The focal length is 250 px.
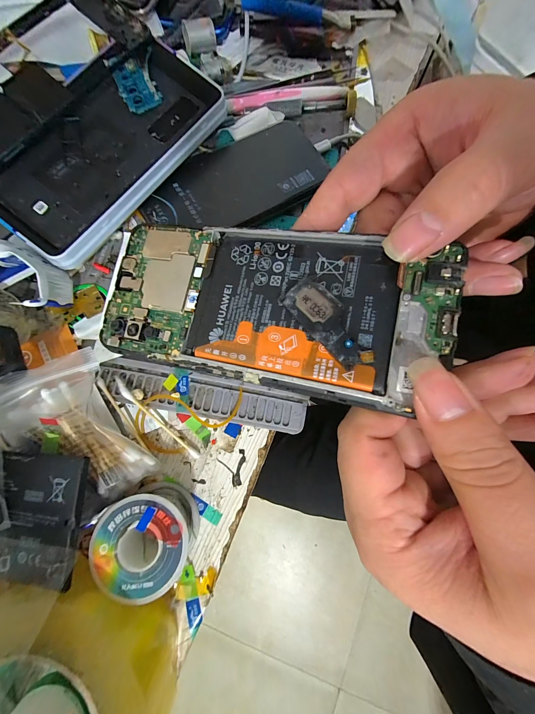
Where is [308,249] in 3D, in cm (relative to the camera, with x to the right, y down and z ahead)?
(1.8, -4.9, 11.4)

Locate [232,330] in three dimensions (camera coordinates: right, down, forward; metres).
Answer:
(-0.015, -0.013, 0.115)

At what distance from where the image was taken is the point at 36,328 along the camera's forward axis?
7.48 inches

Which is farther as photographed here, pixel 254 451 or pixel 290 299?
pixel 254 451

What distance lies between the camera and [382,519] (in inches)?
3.55

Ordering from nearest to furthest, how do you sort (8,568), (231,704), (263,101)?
1. (8,568)
2. (263,101)
3. (231,704)

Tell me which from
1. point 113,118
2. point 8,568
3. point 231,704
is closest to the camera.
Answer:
point 8,568

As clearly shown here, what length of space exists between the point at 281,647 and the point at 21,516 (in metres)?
1.030

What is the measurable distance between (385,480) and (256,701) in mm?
1141

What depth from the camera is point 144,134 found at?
7.80 inches

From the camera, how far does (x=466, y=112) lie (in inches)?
4.01

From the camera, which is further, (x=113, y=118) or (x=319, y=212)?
(x=113, y=118)

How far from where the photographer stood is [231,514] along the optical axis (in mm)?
177

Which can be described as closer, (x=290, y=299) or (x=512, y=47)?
(x=290, y=299)

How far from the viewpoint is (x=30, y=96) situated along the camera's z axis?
186 mm

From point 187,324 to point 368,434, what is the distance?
9.4cm

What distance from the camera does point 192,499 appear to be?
0.583 feet

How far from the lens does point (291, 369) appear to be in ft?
0.347

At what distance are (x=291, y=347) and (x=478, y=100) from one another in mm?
122

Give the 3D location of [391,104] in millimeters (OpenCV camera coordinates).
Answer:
(131, -266, 265)

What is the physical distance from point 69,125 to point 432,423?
0.300 metres

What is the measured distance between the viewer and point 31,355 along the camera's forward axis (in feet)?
0.606

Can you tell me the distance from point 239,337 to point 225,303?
0.019 m
